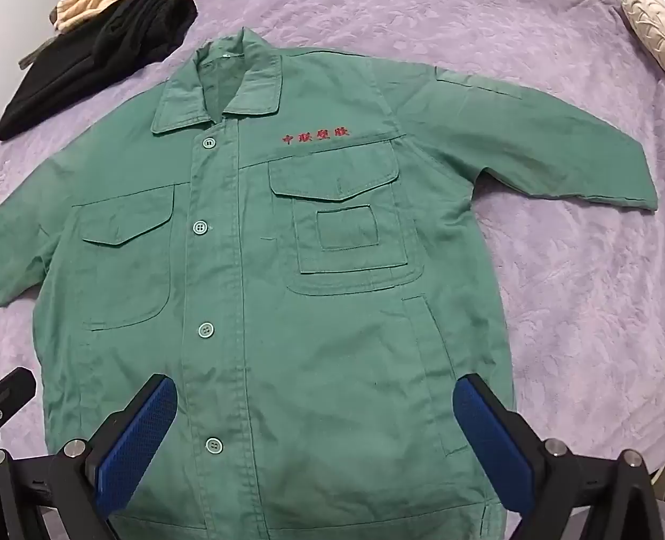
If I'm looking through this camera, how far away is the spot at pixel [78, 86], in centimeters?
It's roughly 36.7 centimeters from the lens.
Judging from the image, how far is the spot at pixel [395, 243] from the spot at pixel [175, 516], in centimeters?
I'd say 33.6 centimeters.
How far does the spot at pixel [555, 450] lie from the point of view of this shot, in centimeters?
About 6.3 centimeters from the camera.
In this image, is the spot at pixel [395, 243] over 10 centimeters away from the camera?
Yep
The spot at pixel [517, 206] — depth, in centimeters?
Looks like 30.6 centimeters.
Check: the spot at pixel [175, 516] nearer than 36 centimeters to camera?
Yep
